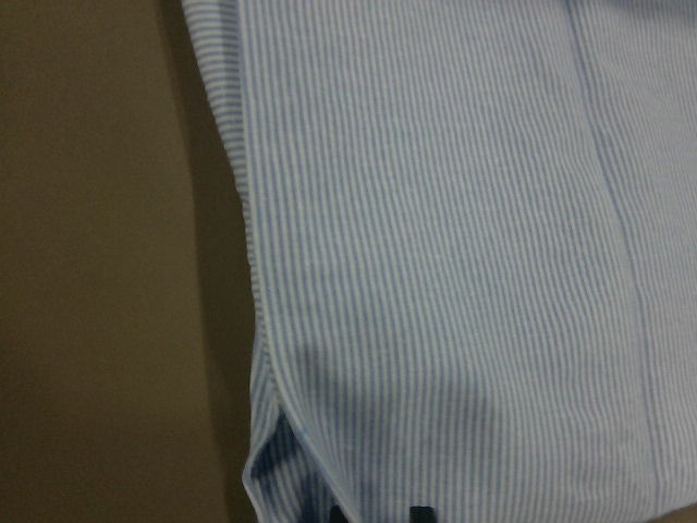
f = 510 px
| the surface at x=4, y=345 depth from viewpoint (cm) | 14.1 |
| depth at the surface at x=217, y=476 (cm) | 15.4 |
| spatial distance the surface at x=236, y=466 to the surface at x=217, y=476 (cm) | 0.6 |
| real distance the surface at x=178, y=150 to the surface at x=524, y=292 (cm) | 12.3 |
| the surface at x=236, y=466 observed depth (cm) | 15.6 |
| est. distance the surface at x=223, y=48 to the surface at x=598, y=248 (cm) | 14.4 |
